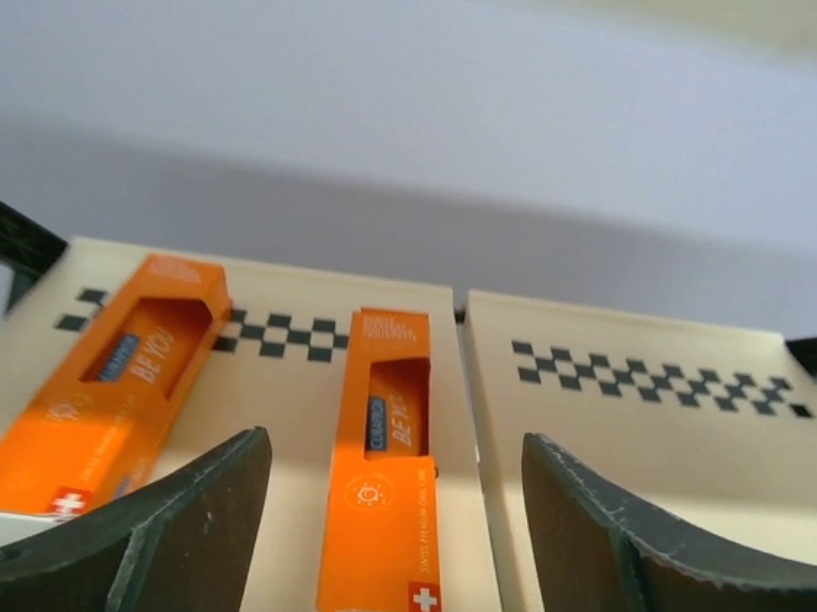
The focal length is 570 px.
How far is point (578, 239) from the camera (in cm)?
47.9
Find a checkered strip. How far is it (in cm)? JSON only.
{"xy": [689, 386], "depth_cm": 33.6}
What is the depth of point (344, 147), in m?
0.42
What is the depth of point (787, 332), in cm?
53.4
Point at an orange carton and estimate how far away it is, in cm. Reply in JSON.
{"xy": [88, 437], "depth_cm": 18.4}
